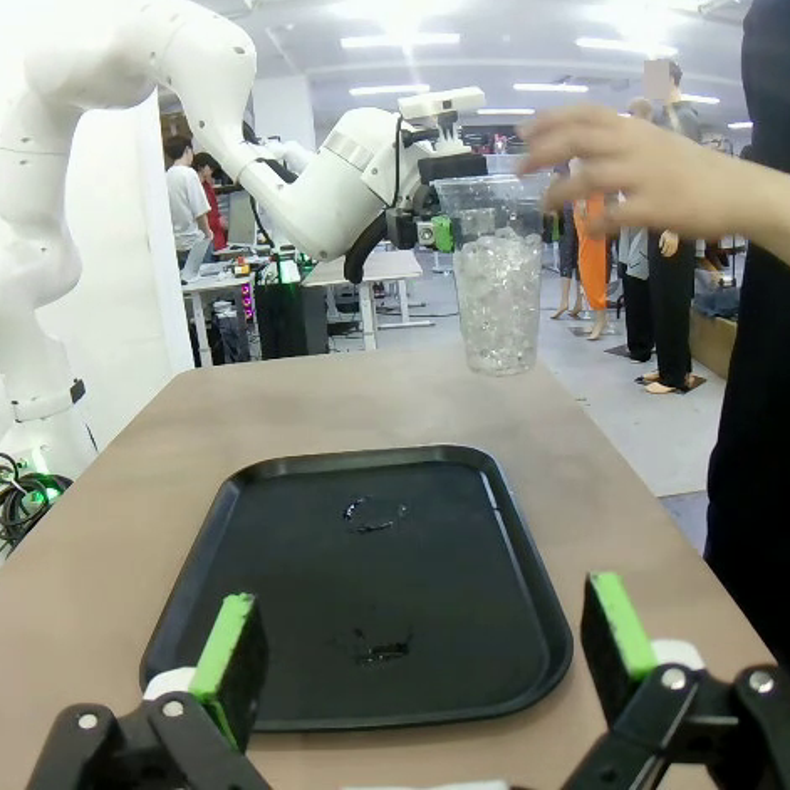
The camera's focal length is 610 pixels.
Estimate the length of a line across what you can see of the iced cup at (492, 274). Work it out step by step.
Real size ≈ 14.6 cm
Endpoints: (492, 176), (492, 374)
Apparent size = 374 - 176 = 198 px
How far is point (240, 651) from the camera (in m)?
0.120
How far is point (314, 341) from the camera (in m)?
3.341
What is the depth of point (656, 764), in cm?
7.4
